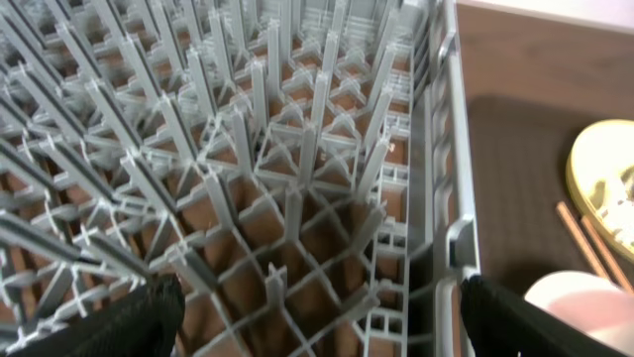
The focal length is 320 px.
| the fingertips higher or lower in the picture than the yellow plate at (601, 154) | Lower |
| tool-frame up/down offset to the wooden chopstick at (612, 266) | Down by 126 millimeters |
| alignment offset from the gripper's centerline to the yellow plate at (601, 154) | Right by 306 millimeters, down by 56 millimeters |
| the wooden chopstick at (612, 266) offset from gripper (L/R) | Right by 266 millimeters |
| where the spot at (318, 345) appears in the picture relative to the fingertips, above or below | Below |
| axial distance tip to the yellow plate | 252 millimeters |
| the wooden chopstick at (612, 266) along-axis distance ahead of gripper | 155 millimeters |
